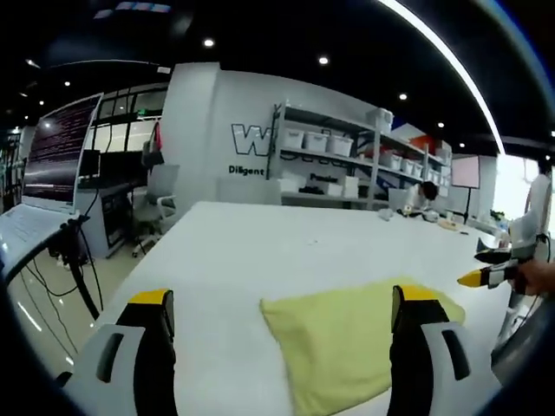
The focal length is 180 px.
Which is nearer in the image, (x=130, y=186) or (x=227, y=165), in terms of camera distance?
(x=130, y=186)

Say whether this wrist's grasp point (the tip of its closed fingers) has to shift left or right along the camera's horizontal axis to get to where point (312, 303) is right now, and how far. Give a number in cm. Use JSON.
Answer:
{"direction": "right", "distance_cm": 5.7}

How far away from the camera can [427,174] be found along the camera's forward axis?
2.943 meters

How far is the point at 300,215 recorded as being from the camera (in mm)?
958

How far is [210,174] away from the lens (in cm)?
251.4

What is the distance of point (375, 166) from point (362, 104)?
1554mm

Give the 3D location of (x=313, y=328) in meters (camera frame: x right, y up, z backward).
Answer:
(0.047, -0.179, -0.226)

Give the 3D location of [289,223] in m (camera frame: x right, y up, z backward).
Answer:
(0.033, -0.066, -0.790)

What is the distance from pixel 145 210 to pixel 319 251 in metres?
1.946

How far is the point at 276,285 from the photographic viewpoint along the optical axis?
34.0 centimetres

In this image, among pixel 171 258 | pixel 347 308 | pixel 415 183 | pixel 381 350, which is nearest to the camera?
pixel 381 350

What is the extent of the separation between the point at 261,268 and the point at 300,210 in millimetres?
705

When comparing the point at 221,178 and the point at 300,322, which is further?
the point at 221,178

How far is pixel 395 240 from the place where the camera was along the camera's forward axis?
664 millimetres

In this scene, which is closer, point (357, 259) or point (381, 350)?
point (381, 350)

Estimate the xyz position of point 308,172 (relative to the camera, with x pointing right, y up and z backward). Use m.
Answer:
(0.437, 0.584, -2.945)

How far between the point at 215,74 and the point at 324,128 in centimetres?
200.4

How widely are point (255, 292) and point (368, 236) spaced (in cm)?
57.2

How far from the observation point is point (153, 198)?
1.722 meters

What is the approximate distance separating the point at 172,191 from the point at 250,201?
118.3 cm

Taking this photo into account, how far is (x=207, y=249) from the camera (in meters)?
0.451

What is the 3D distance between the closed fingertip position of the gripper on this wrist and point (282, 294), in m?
0.218

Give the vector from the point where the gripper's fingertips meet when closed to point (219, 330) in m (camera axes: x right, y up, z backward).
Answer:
(-0.084, -0.121, -0.080)

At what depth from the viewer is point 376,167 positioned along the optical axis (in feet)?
8.194

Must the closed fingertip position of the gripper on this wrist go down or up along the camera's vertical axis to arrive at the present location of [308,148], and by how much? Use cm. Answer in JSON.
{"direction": "up", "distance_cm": 82.6}

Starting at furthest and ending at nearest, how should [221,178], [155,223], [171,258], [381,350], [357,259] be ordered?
[155,223], [221,178], [357,259], [171,258], [381,350]

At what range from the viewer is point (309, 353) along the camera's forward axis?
0.588 ft
